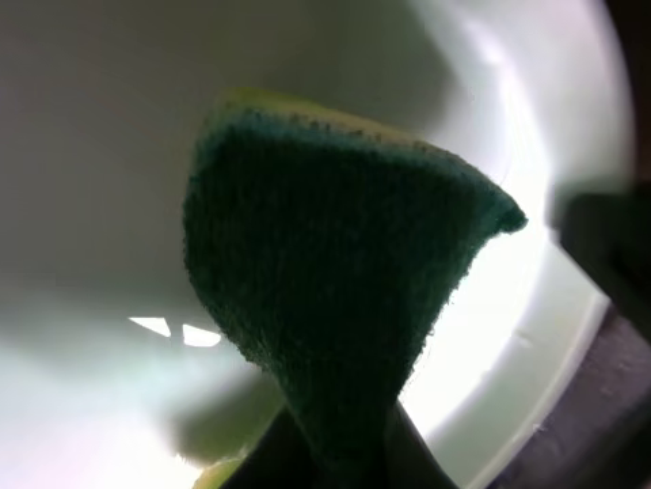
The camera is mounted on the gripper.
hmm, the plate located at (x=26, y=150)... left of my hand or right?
left
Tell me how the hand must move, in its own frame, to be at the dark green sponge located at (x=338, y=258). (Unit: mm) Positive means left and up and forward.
(-1, 42, -13)
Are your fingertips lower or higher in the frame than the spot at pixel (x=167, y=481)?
higher
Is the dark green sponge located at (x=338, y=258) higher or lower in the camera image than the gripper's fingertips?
higher
